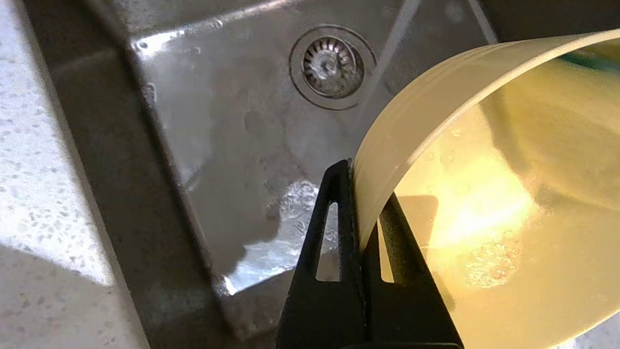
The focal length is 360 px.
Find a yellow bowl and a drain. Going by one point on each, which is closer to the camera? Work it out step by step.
Yellow bowl: pixel (542, 260), depth ~ 15.1 cm
Drain: pixel (333, 60), depth ~ 47.3 cm
Comparison: 15.1 < 47.3
Closer: yellow bowl
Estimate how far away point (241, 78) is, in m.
0.46
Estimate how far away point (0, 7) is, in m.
0.22
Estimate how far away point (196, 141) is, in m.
0.44
